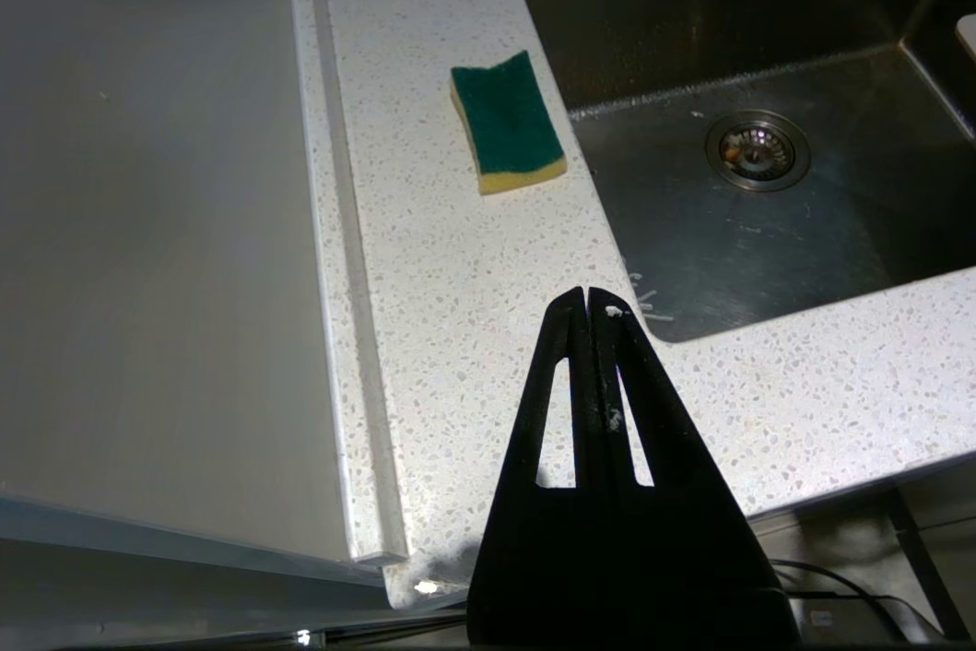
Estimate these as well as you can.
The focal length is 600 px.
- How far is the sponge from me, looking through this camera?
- 41.6 centimeters
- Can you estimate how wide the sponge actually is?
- 5.5 centimeters
